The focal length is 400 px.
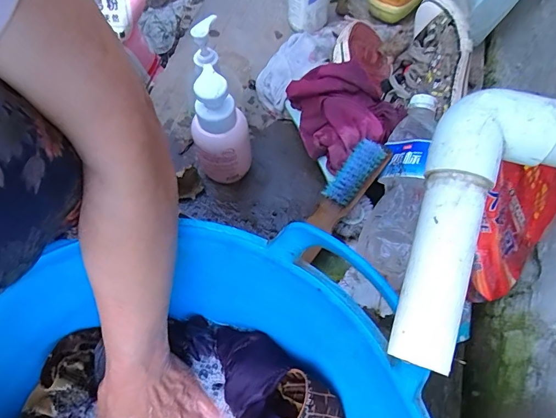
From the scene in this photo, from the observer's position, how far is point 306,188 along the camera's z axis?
538 millimetres

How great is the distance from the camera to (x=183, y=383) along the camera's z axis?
360 millimetres

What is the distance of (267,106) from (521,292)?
40.3cm

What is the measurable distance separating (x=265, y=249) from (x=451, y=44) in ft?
1.303

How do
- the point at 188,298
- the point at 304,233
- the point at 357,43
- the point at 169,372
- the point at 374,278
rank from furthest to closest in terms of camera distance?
the point at 357,43 > the point at 188,298 > the point at 169,372 > the point at 304,233 > the point at 374,278

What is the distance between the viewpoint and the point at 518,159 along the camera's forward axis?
177 mm

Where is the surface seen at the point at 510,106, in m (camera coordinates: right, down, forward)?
(0.098, -0.043, 0.167)

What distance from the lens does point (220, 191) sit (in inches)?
21.15

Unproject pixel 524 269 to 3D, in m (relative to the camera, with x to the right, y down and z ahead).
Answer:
(0.256, 0.063, 0.412)

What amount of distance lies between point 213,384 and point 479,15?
2.103ft

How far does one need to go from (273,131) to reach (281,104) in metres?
0.041

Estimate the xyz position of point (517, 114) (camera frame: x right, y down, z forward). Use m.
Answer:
(0.101, -0.040, 0.167)

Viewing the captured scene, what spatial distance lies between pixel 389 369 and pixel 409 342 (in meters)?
0.124

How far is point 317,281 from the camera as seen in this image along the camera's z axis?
29.4 centimetres

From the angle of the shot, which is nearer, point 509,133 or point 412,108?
point 509,133

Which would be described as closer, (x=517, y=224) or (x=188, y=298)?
(x=188, y=298)

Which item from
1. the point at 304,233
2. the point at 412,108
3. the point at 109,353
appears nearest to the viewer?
the point at 304,233

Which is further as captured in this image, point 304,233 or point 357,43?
point 357,43

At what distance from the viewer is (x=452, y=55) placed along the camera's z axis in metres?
0.510

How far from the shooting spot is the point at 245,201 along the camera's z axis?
1.746 feet

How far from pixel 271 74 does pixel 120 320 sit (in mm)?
418

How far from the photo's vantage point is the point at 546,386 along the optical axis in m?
0.333

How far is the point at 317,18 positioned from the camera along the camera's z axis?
64.8 centimetres
